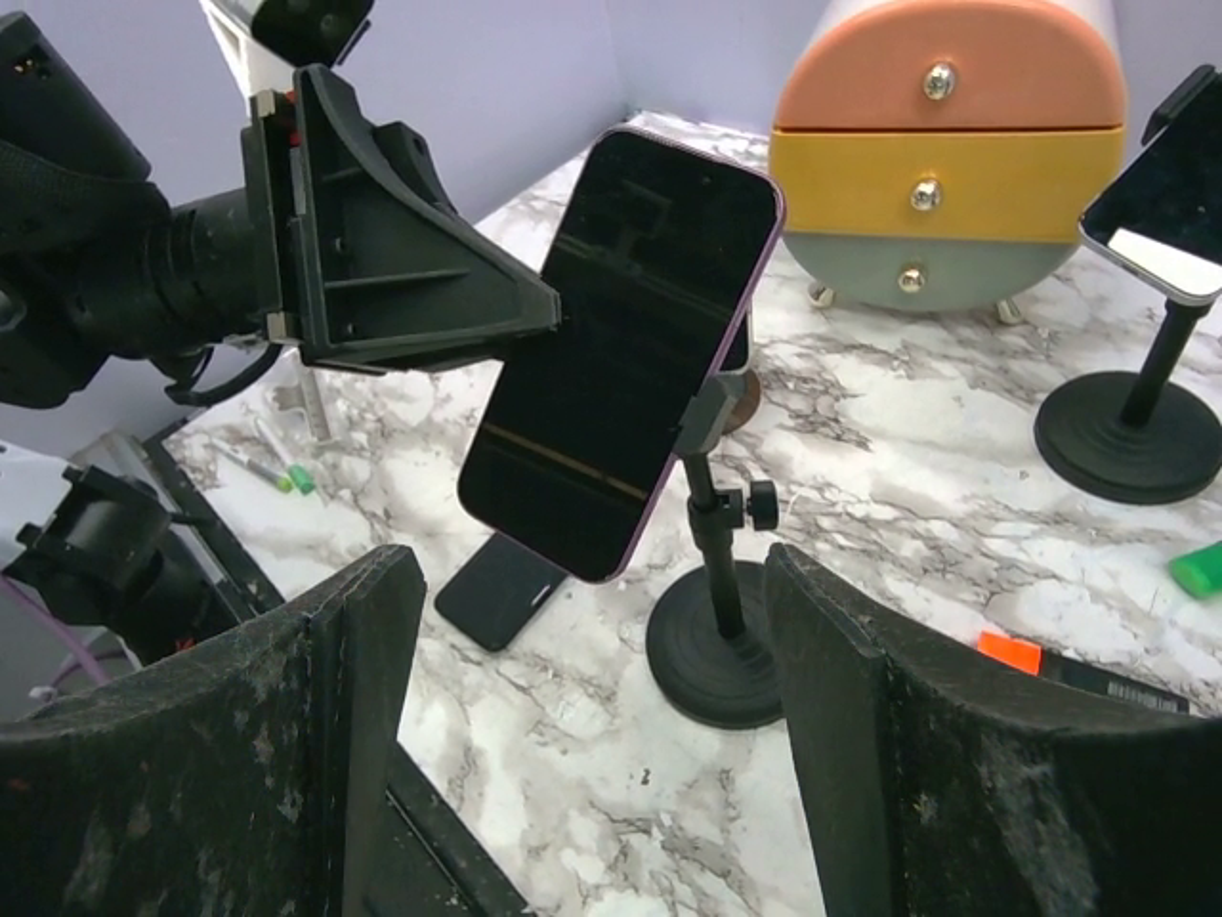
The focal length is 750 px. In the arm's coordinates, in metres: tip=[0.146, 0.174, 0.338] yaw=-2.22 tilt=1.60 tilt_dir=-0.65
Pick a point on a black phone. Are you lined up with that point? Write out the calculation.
Black phone: at (669, 230)
Where the gripper would land if lowered straight down: (727, 908)
Error right in the image ~ 0.022 m (measured in the arm's xy plane; from this camera angle, the point appears left of the landing spot)
Error up in the image ~ 0.137 m
Image right, in the arm's axes = (cos(yaw), sin(yaw)) = (cos(-2.22), sin(-2.22)) = (-0.605, -0.797)
Image up, in the arm's axes = (-sin(yaw), cos(yaw)) = (0.797, -0.605)
Move = error right * image right + error up * image up = 0.022 * (-0.605, -0.797) + 0.137 * (0.797, -0.605) = (0.096, -0.100) m
Target = tip + move = (0.146, 0.174) + (0.096, -0.100) = (0.242, 0.074) m
Distance to move = sqrt(0.096**2 + (-0.100)**2) = 0.139 m
Lined up (within 0.02 m)? 0.139 >= 0.02, so no
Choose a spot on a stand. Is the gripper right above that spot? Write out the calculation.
Stand: at (707, 639)
Where the gripper would land if lowered straight down: (727, 908)
Error right in the image ~ 0.004 m
Error up in the image ~ 0.146 m
Image right, in the arm's axes = (cos(yaw), sin(yaw)) = (cos(-2.22), sin(-2.22)) = (-0.605, -0.797)
Image up, in the arm's axes = (-sin(yaw), cos(yaw)) = (0.797, -0.605)
Move = error right * image right + error up * image up = 0.004 * (-0.605, -0.797) + 0.146 * (0.797, -0.605) = (0.114, -0.092) m
Target = tip + move = (0.146, 0.174) + (0.114, -0.092) = (0.260, 0.082) m
Distance to move = sqrt(0.114**2 + (-0.092)**2) = 0.146 m
Lined up (within 0.02 m)? 0.146 >= 0.02, so no
